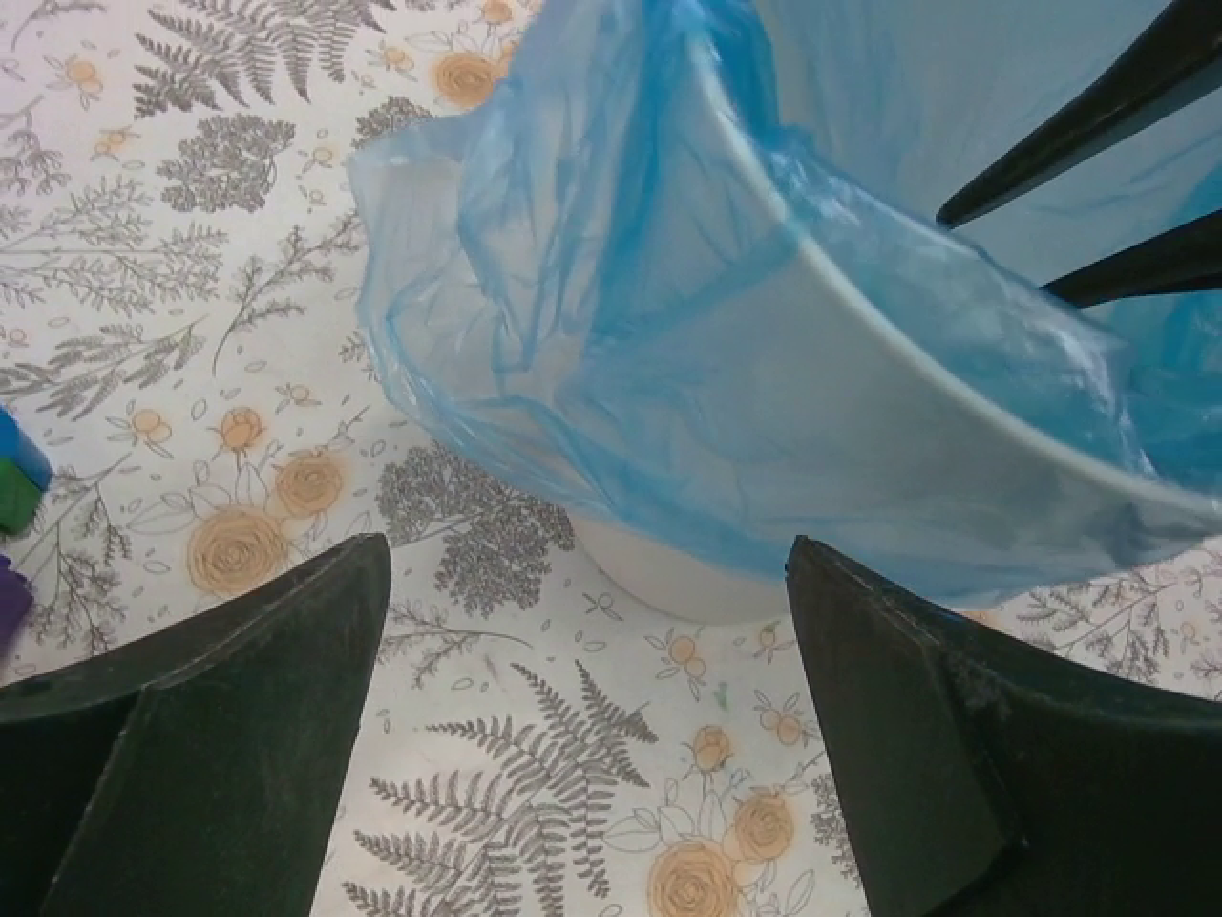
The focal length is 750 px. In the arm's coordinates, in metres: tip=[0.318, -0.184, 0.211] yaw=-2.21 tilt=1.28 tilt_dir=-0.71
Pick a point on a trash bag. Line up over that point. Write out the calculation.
Trash bag: at (669, 287)
Going straight down, the gripper lands at: (489, 672)
Offset right in the image ≈ 0.008 m
Offset up in the image ≈ 0.046 m
Image right, in the arm's axes = (cos(yaw), sin(yaw)) = (cos(-2.21), sin(-2.21)) = (-0.597, -0.803)
Image up, in the arm's axes = (-sin(yaw), cos(yaw)) = (0.803, -0.597)
Move = offset right × image right + offset up × image up = 0.008 × (-0.597, -0.803) + 0.046 × (0.803, -0.597) = (0.032, -0.034) m
Goal = tip + move = (0.318, -0.184) + (0.032, -0.034) = (0.350, -0.218) m
Distance to move = √(0.032² + (-0.034)²) = 0.047 m
Lined up already (within 0.02 m)? 0.047 ≥ 0.02, so no
